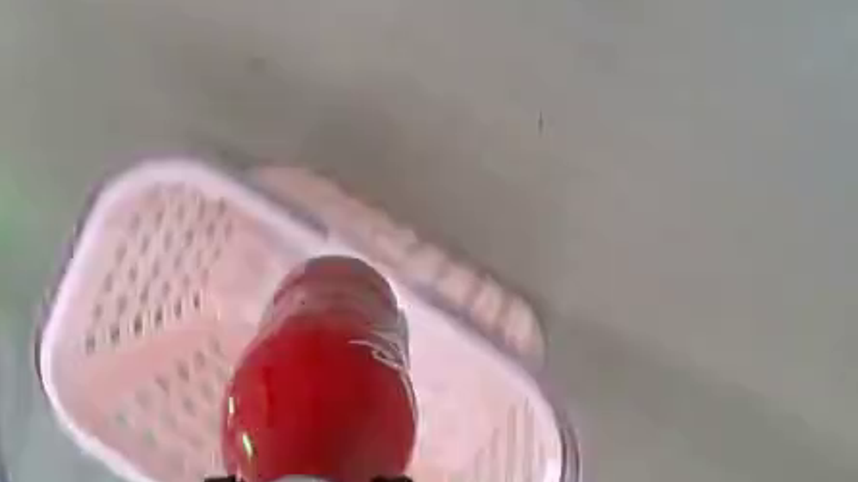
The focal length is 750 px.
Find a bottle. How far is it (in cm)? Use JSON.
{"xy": [319, 407], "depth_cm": 16.3}
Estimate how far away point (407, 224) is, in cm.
52.8
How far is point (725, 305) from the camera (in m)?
0.470
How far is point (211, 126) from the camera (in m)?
0.563
